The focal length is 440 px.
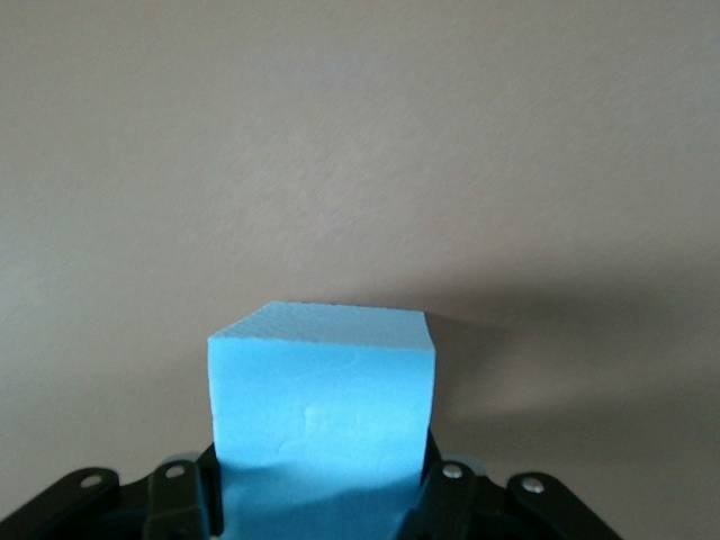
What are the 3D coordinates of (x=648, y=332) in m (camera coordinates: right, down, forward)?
(0.101, 0.021, 0.152)

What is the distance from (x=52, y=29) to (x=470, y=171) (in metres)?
0.179

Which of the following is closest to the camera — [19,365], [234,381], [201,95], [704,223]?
[234,381]

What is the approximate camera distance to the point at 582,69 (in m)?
0.151

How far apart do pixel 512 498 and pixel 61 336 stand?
0.189 m

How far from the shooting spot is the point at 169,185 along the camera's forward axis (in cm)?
17.6

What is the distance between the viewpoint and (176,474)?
0.370 ft

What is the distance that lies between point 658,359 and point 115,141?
0.225 meters

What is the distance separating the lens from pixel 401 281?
16.5cm

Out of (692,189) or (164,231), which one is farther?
(164,231)

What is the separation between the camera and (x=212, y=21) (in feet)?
0.557

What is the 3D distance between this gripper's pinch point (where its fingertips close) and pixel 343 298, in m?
0.050

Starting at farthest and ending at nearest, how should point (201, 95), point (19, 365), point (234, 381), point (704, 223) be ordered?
point (19, 365) > point (201, 95) > point (704, 223) > point (234, 381)

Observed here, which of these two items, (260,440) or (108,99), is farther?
(108,99)

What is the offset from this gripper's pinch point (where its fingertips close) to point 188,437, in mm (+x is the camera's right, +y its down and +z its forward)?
(-62, 10, 17)

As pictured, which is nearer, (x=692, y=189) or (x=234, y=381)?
(x=234, y=381)

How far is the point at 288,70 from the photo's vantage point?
16.4 centimetres

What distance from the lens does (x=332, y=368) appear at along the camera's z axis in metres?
0.111

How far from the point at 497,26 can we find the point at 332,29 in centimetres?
6.0

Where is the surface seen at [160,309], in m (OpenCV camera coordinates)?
(-0.084, 0.016, 0.180)

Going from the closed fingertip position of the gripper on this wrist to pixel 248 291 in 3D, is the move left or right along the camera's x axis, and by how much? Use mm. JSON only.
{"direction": "left", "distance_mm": 35}

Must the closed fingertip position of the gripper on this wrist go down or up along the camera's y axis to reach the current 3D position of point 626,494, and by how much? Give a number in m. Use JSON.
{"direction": "down", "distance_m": 0.021}

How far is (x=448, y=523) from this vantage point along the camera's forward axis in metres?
0.089

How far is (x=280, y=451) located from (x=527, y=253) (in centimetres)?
10.6

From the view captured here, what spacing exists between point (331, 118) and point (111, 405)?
0.152 m

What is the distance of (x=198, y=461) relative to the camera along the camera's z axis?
119 mm

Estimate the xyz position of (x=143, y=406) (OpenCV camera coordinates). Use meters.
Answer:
(-0.093, 0.057, 0.184)
